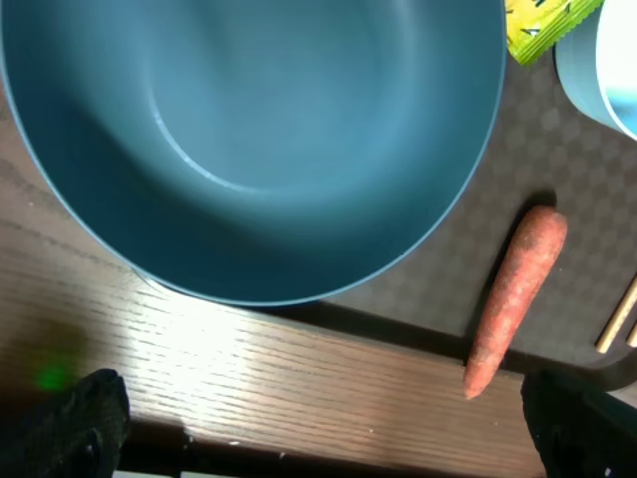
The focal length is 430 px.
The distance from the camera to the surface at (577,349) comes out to 33 cm.
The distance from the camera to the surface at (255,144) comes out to 22 cm.
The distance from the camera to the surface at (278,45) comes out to 21 cm.
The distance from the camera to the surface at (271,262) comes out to 22 cm.
